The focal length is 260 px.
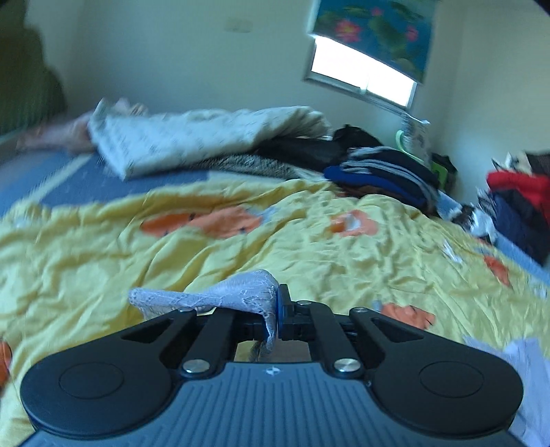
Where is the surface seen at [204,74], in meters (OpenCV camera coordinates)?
(-0.469, -1.059, 1.500)

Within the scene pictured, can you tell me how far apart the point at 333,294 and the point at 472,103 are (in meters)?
2.819

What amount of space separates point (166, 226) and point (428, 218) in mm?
548

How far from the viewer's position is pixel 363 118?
6.398 feet

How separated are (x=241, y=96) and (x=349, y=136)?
109.0 cm

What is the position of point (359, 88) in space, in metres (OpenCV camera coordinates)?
(0.728, -1.168, 1.842)

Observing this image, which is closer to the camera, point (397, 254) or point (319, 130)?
point (397, 254)

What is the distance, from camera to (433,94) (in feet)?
6.454

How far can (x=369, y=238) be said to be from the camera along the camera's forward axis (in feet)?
1.223

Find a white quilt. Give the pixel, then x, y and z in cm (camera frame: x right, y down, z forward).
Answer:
(207, 138), at (-18.6, -25.7, 68.5)

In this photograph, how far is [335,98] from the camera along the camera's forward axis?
1.818m

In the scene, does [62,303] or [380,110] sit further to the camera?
[380,110]

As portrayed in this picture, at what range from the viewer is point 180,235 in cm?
30.9

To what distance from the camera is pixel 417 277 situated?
1.071 ft

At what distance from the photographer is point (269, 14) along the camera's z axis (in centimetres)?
136.7

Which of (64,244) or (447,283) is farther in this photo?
(447,283)

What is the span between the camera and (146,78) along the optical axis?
4.585 feet

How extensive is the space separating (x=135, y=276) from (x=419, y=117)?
267.8cm
